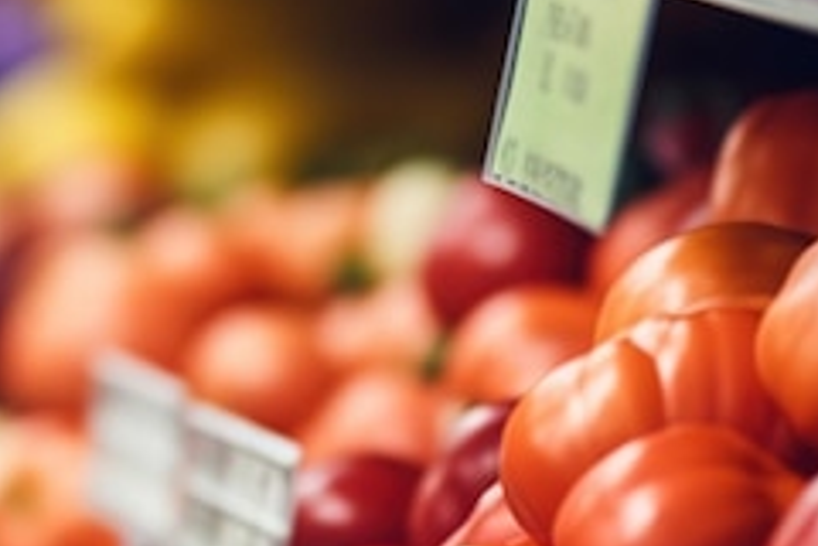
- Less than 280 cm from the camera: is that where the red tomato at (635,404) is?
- Yes.
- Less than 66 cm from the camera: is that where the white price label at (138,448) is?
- No.
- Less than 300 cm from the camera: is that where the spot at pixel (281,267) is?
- Yes.
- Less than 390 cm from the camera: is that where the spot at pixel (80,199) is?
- Yes.
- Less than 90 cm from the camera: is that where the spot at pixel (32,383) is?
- No.
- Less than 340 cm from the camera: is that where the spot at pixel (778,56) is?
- Yes.
